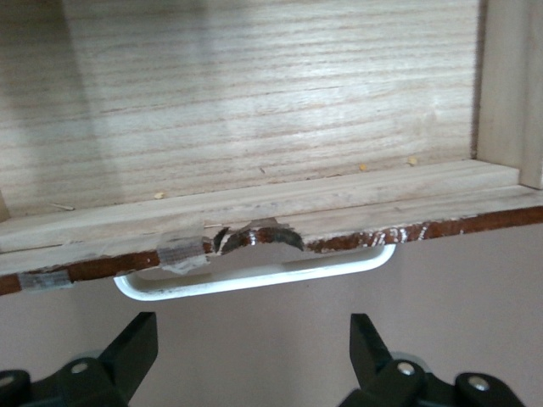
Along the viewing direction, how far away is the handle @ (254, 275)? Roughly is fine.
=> roughly 8 inches
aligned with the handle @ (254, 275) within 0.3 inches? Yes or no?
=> no
